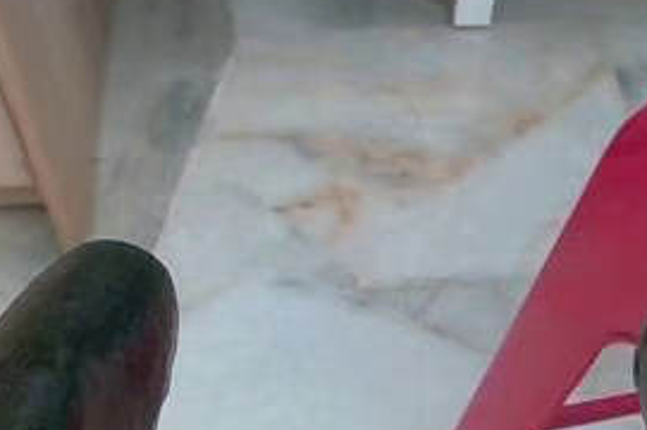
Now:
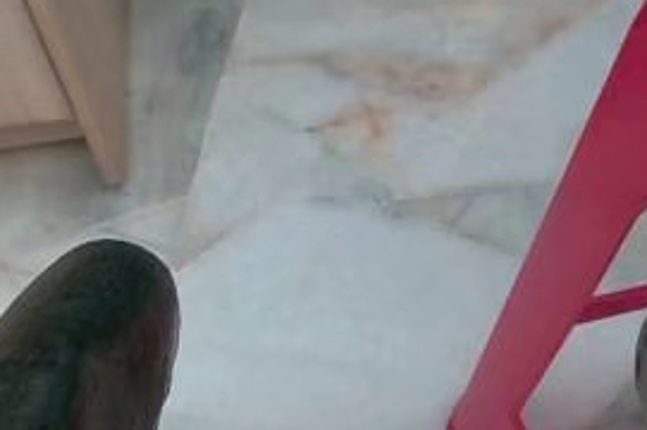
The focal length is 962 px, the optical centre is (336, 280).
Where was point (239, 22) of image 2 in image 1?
[214, 96]
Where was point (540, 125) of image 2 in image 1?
[510, 219]
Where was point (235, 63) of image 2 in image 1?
[206, 136]
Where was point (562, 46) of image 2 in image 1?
[535, 141]
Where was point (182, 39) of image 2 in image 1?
[155, 109]
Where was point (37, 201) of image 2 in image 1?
out of view
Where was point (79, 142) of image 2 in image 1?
[39, 207]
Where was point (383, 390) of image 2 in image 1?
out of view
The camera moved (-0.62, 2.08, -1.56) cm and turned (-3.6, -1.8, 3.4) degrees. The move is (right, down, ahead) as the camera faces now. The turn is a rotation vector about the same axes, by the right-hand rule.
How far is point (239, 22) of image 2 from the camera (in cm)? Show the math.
In image 1: (214, 96)
Lens distortion: small
Without the rotation = (214, 96) rotated by (3.6, 1.8, -3.4) degrees = (231, 40)
Parallax in y = 40 - 22 = 18 px
Pixels from centre = 40 - 280 = -240 px
Depth = (focal length * move down - pixels from centre * move ahead) / parallax = (962 * 2.08 - (-240) * (-1.56)) / 18 = (2000.96 - 374.4) / 18 = 1626.56 / 18 = 90.4 cm
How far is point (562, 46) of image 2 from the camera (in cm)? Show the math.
In image 1: (535, 141)
Lens distortion: small
Without the rotation = (535, 141) rotated by (3.6, 1.8, -3.4) degrees = (559, 65)
Parallax in y = 65 - 46 = 19 px
Pixels from centre = 65 - 280 = -215 px
Depth = (focal length * move down - pixels from centre * move ahead) / parallax = (962 * 2.08 - (-215) * (-1.56)) / 19 = (2000.96 - 335.4) / 19 = 1665.56 / 19 = 87.7 cm
